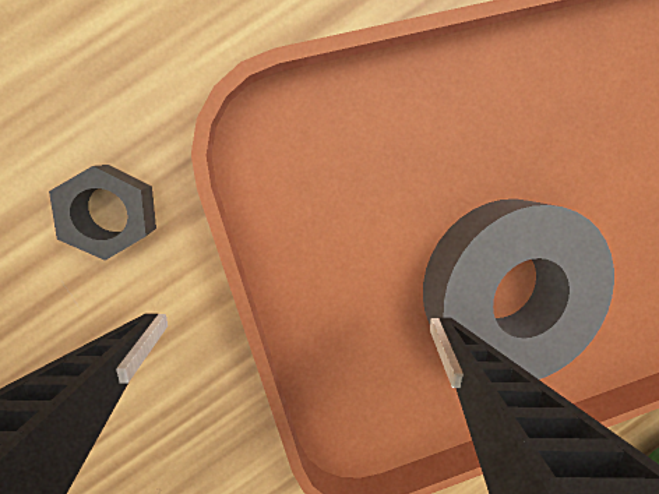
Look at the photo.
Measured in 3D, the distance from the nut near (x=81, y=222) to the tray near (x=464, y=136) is 136mm.
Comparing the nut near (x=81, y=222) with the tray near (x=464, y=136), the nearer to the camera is the nut.
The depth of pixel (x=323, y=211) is 145mm.
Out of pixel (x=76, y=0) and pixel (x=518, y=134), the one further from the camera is pixel (x=518, y=134).
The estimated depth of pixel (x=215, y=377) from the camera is 156mm.
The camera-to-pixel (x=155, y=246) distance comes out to 141mm.
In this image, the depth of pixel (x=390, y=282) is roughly 156mm.
